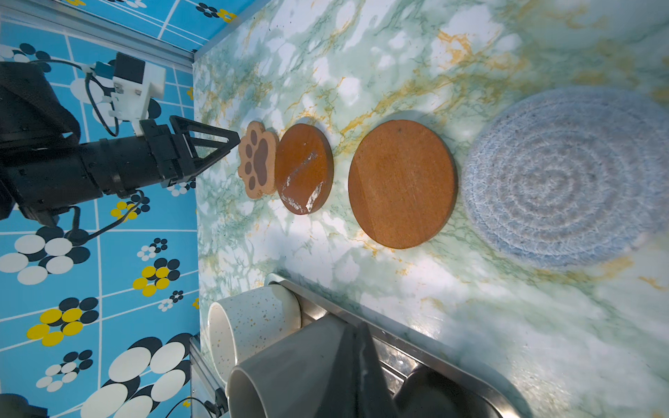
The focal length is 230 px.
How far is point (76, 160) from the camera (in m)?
0.24
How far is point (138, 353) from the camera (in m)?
0.61
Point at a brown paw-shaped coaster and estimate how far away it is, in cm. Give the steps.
Location: (259, 142)
Endpoints: (255, 198), (259, 122)
Apparent size = sqrt((259 - 255)^2 + (198 - 122)^2) = 76 px
Actual size: about 11.6 cm
Depth = focal length * actual size / apparent size = 230 * 11.6 / 76 = 35.1 cm
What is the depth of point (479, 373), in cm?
18.7
